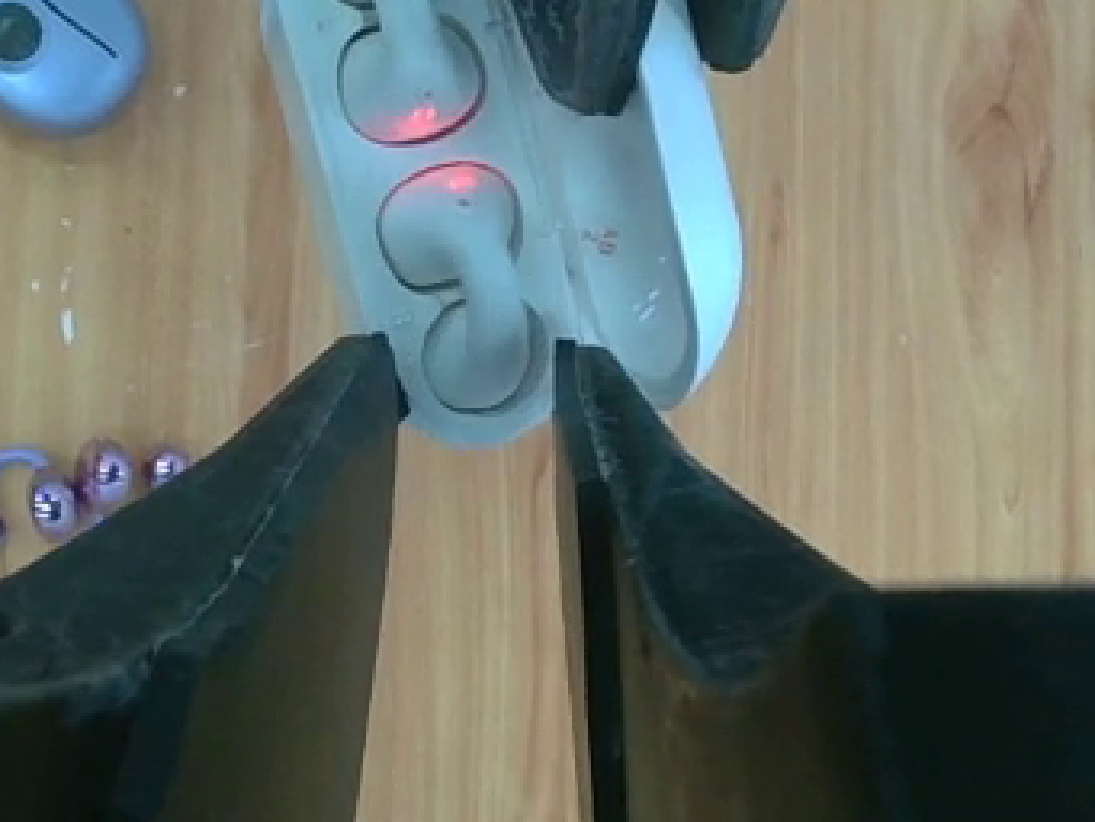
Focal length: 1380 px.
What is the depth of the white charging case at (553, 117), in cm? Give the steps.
Physical size ≈ 4.2 cm
Endpoints: (305, 184), (706, 77)
Apparent size = √((706 - 305)² + (184 - 77)²) = 415 px
Depth = focal length · physical size / apparent size = 1380 · 4.2 / 415 = 14.0 cm
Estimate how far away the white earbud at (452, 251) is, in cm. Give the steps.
Physical size ≈ 2.6 cm
Endpoints: (442, 165), (472, 410)
Apparent size = √((472 - 442)² + (410 - 165)²) = 247 px
Depth = focal length · physical size / apparent size = 1380 · 2.6 / 247 = 14.5 cm
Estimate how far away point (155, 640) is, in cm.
7.1
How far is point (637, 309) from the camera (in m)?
0.142
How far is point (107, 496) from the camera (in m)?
0.352
